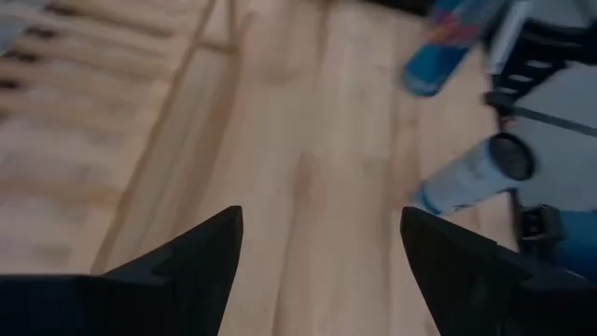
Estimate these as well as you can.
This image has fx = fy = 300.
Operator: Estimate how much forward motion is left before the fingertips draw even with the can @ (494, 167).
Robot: 17.9 centimetres
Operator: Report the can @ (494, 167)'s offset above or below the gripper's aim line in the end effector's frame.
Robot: down: 4.1 centimetres
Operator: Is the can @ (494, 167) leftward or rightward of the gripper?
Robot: right
